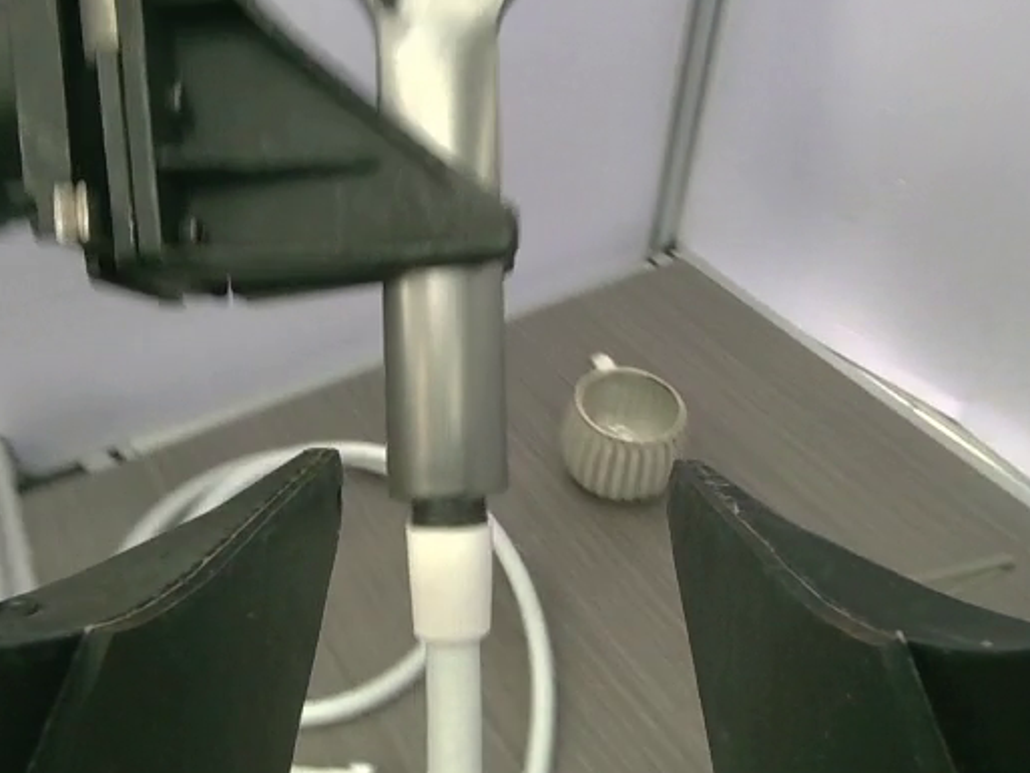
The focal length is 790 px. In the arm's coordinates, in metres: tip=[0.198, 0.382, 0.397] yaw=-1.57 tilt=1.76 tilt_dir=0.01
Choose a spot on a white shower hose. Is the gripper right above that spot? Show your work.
White shower hose: at (456, 725)
Going straight down, the gripper lands at: (491, 698)
Gap right in the picture ~ -0.008 m
Gap up in the picture ~ -0.006 m
Picture right, in the arm's axes = (cos(yaw), sin(yaw)) = (cos(-1.57), sin(-1.57)) = (0.001, -1.000)
Picture up, in the arm's axes = (-sin(yaw), cos(yaw)) = (1.000, 0.001)
Move = gap right * picture right + gap up * picture up = -0.008 * (0.001, -1.000) + (-0.006) * (1.000, 0.001) = (-0.006, 0.008) m
New position = tip + move = (0.198, 0.382) + (-0.006, 0.008) = (0.192, 0.390) m
Length of the move = sqrt((-0.006)**2 + 0.008**2) = 0.010 m
Lined up (within 0.02 m)? 0.010 < 0.02, so yes
